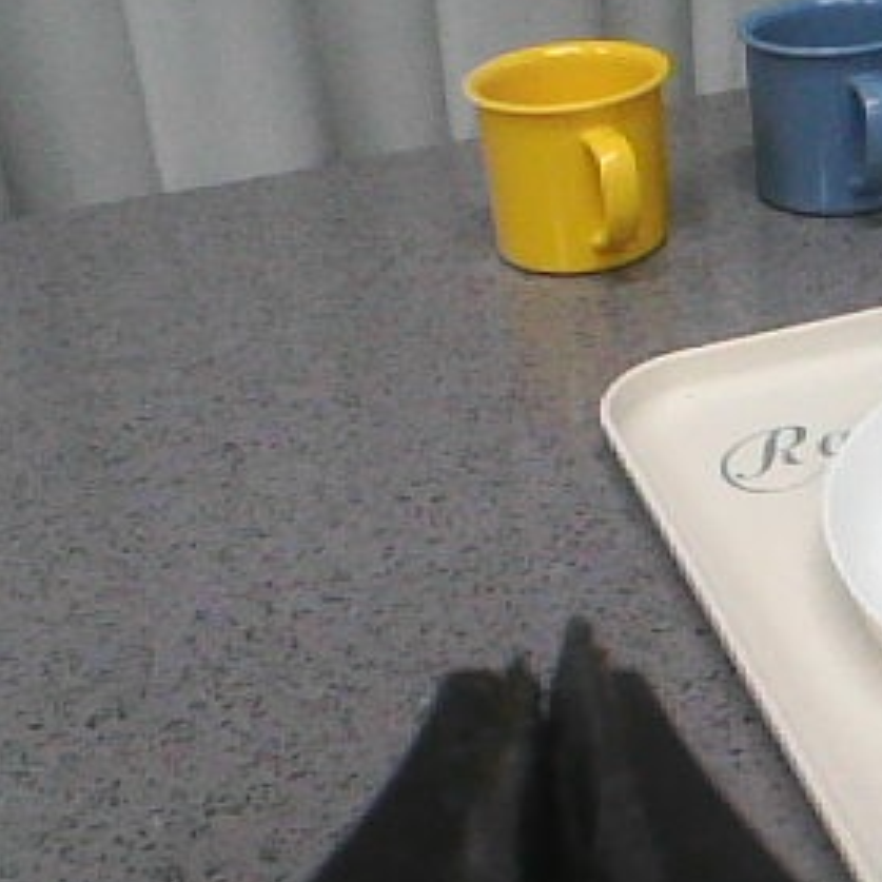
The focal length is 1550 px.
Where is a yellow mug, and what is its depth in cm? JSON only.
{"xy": [573, 150], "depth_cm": 56.4}
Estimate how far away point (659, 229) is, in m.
0.600
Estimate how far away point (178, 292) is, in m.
0.623
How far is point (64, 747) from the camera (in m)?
0.377
